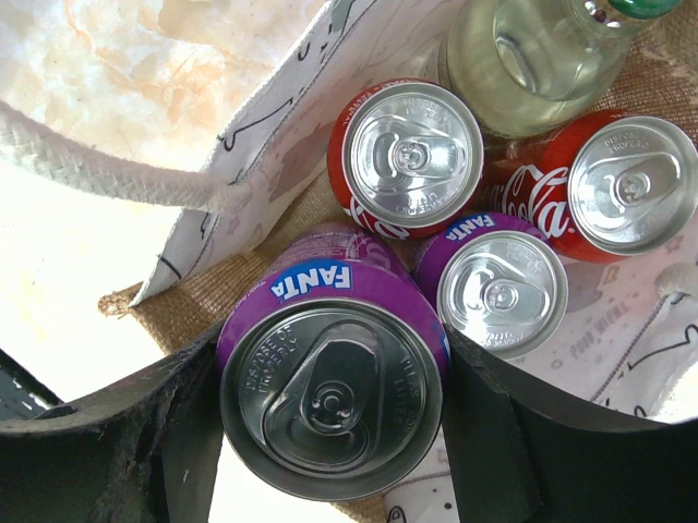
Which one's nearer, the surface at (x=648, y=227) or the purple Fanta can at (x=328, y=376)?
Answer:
the purple Fanta can at (x=328, y=376)
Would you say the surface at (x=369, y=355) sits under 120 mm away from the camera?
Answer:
yes
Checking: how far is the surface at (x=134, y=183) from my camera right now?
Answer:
10.1 cm
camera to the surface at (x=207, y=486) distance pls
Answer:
10.6 cm
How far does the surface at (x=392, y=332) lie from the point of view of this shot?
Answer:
10.0 cm
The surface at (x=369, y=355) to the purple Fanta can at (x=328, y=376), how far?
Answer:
1.1 cm
